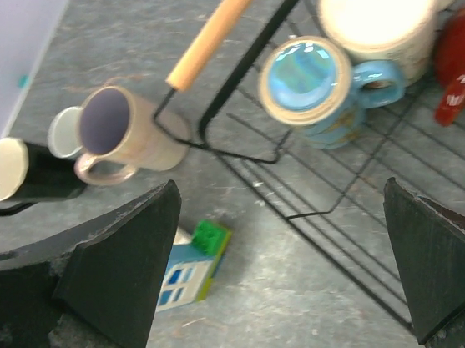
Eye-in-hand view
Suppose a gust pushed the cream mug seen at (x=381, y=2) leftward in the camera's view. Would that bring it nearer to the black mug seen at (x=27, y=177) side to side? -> yes
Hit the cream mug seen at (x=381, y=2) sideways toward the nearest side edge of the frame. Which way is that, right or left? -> right
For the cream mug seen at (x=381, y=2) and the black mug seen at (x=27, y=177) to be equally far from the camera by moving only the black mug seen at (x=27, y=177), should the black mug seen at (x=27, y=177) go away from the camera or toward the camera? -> toward the camera
